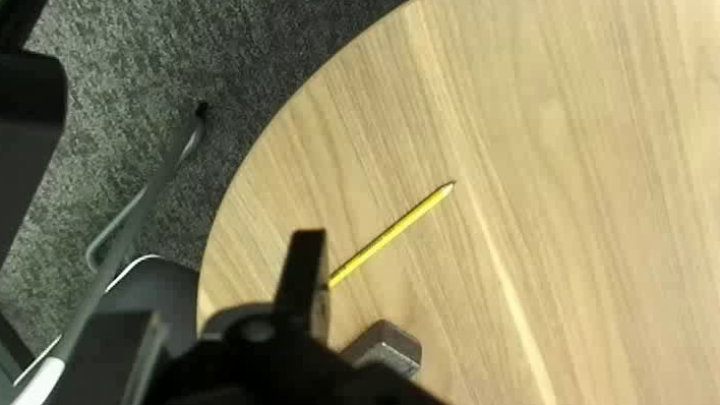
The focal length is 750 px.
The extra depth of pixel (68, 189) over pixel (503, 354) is 88.2 cm.
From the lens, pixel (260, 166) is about 60.4 cm away.
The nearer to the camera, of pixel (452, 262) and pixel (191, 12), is pixel (452, 262).
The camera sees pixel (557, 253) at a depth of 61.6 cm.
